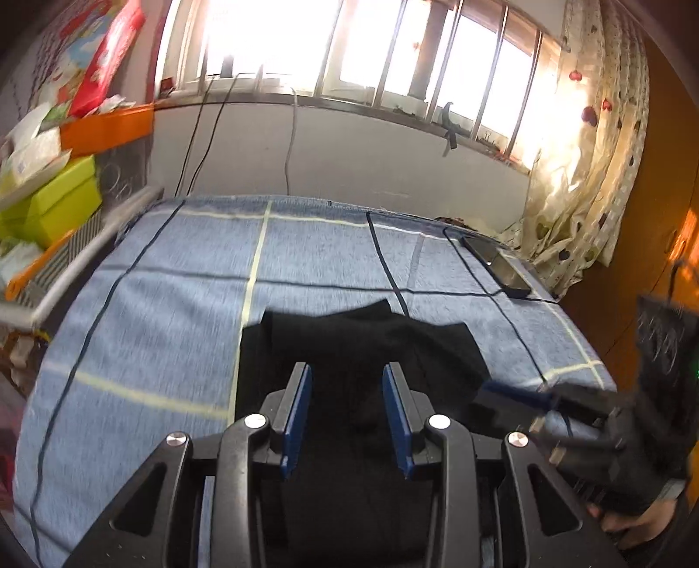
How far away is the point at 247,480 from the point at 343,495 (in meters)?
0.116

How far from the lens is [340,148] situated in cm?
55.3

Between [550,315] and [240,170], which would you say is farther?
[240,170]

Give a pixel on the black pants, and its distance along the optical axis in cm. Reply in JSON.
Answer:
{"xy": [350, 345], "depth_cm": 20.3}

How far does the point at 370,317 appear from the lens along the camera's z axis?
9.81 inches

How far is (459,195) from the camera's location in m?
0.656

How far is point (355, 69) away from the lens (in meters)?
0.447

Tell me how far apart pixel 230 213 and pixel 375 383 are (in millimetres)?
344

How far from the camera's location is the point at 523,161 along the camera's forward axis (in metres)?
0.608

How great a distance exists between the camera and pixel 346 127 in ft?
1.712

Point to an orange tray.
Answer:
[109,129]

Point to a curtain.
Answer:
(581, 197)

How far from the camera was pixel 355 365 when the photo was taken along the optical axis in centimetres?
19.5

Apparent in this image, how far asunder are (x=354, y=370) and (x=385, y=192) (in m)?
0.558

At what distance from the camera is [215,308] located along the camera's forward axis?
9.30 inches

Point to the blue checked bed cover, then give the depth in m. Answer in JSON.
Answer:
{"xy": [175, 280], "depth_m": 0.249}

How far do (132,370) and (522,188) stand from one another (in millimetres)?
965

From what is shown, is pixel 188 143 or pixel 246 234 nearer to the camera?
pixel 246 234

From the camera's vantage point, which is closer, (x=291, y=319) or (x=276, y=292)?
(x=291, y=319)

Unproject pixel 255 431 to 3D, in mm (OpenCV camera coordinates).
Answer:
(-26, 39, 70)

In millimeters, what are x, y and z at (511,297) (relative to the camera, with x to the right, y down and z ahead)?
(270, -5, 377)
